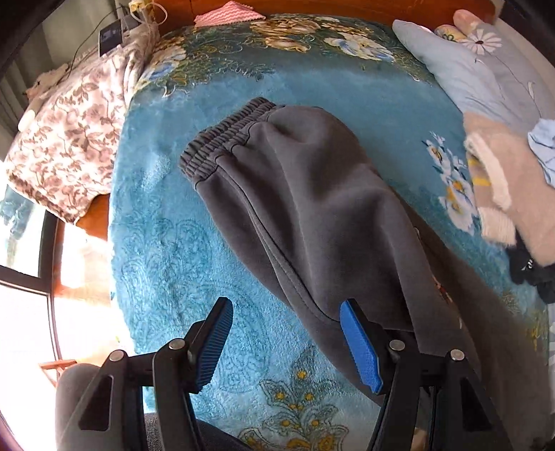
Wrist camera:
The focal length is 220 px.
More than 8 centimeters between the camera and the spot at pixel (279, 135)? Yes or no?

Yes

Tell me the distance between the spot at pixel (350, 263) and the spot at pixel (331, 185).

Going straight from the spot at pixel (350, 263) to the spot at pixel (331, 185) covers 5.7 centimeters.

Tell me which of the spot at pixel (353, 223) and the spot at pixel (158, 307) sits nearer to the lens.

The spot at pixel (353, 223) and the spot at pixel (158, 307) differ in depth, and the closer of them is the spot at pixel (353, 223).

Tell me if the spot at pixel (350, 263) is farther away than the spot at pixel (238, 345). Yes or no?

No

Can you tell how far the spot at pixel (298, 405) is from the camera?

The spot at pixel (298, 405) appears at a camera distance of 14.8 centimeters.

